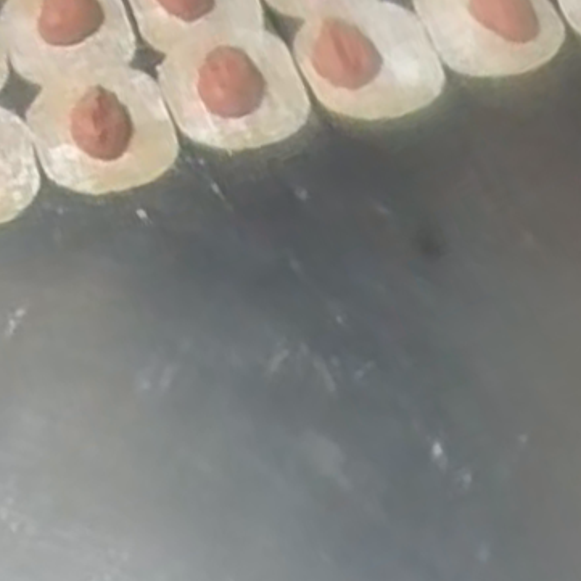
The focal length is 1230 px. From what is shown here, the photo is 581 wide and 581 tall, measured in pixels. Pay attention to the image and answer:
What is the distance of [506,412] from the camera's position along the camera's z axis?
56.2cm

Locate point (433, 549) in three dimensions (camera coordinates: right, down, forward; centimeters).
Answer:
(6.0, 10.9, 52.4)

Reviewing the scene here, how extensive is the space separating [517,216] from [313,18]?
0.566ft

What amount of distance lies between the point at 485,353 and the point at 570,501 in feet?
0.260

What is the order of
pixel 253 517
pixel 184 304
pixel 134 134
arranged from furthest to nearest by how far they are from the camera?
pixel 134 134 > pixel 184 304 > pixel 253 517

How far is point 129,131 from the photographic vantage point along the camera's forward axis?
2.097 feet

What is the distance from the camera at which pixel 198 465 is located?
0.546 metres

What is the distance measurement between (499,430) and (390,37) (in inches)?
9.65

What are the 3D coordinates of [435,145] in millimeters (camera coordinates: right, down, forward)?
(75, -76, 647)

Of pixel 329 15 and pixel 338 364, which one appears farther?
pixel 329 15

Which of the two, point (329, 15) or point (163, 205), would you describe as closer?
point (163, 205)

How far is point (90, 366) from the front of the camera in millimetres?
567

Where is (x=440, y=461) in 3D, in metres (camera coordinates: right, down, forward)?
(0.065, 0.075, 0.546)

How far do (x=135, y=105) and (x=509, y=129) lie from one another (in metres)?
0.198

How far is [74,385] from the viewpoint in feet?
1.841

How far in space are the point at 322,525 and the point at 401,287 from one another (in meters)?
0.129

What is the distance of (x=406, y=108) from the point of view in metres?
0.673

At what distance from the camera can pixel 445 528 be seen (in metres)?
0.529

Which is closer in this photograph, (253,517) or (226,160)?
(253,517)

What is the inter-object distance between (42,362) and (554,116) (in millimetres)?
294

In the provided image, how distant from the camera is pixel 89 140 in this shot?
0.635 metres

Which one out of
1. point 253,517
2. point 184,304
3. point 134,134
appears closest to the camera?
point 253,517

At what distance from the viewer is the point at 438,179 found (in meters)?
0.632
